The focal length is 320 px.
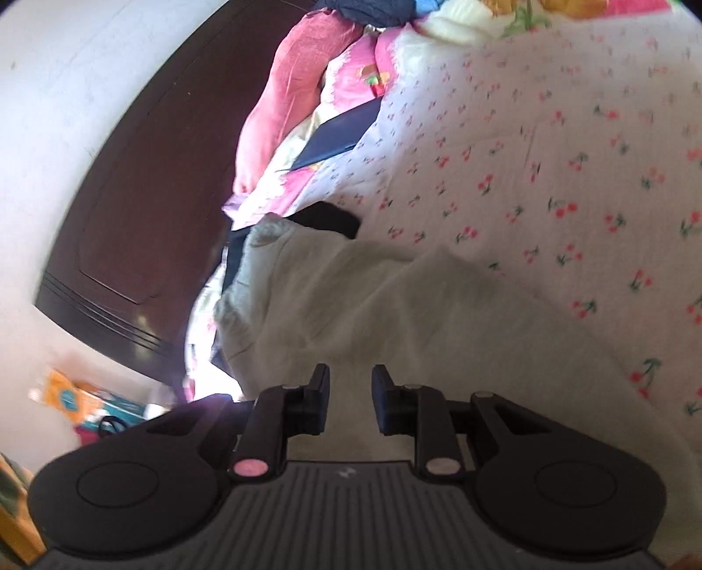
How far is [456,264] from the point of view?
158mm

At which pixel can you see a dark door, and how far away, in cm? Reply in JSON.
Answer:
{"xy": [144, 188], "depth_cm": 78.1}

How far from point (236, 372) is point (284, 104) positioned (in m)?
0.605

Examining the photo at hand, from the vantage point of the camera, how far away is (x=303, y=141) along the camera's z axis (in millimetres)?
682

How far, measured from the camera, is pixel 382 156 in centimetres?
36.3

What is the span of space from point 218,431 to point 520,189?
191mm

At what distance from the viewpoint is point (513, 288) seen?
13.9 cm

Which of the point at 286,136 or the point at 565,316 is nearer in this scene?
the point at 565,316

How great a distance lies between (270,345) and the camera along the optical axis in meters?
0.271

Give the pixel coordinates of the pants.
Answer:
(395, 316)

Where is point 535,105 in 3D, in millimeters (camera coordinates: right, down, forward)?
(132, -130, 171)

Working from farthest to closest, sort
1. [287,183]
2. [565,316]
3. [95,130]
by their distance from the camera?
[95,130] → [287,183] → [565,316]

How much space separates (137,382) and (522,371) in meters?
1.128

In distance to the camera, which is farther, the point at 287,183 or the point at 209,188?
the point at 209,188

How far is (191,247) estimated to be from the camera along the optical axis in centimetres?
85.9

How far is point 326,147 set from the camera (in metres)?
0.579

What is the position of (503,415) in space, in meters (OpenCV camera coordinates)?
(0.042, 0.033, 0.076)

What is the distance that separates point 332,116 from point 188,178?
456mm

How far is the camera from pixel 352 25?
629 millimetres
